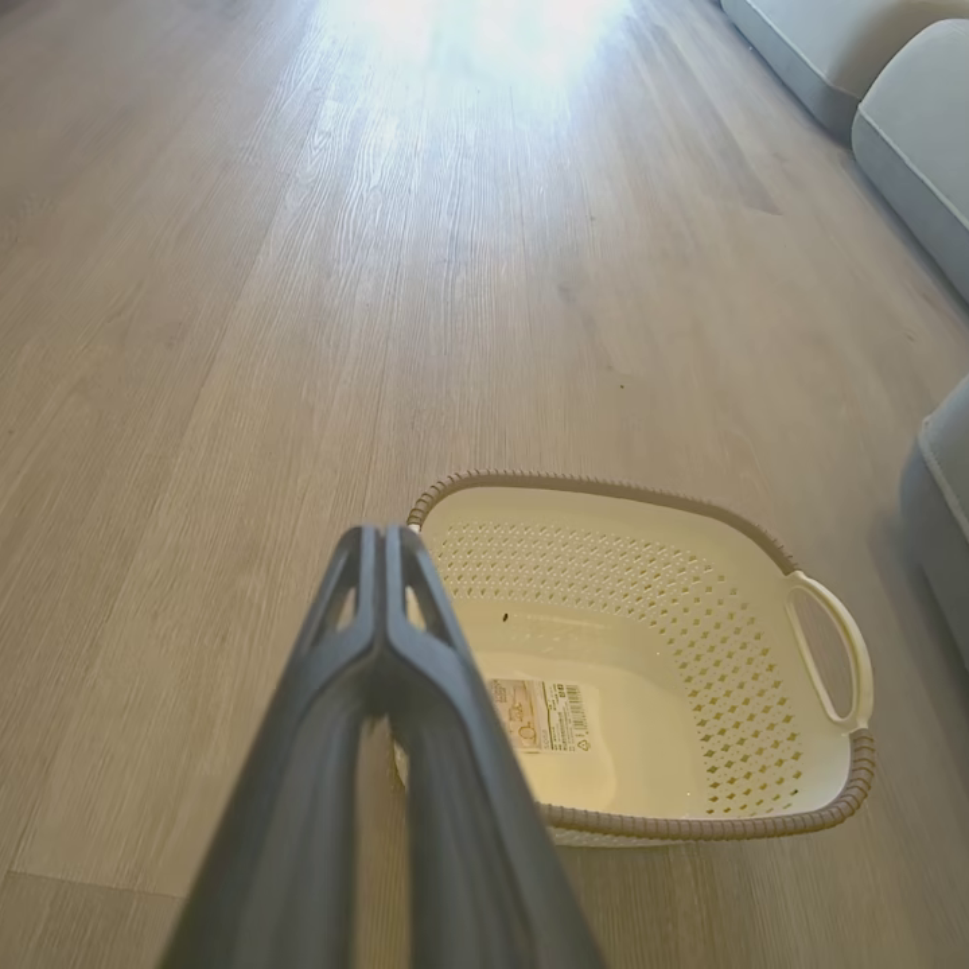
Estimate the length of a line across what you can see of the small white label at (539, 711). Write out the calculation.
Real size ≈ 5.4 cm
Edge pixels: (539, 681), (539, 751)
Size in pixels = 751 - 681 = 70 px
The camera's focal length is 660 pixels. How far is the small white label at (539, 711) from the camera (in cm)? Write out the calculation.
Distance from the camera = focal length · real size / size in pixels = 660 · 5.4 / 70 = 50.9 cm
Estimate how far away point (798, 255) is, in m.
1.189
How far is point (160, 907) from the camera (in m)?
0.409
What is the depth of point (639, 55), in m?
1.818
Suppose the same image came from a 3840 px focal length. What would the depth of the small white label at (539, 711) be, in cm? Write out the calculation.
Distance from the camera = focal length · real size / size in pixels = 3840 · 5.4 / 70 = 296.2 cm
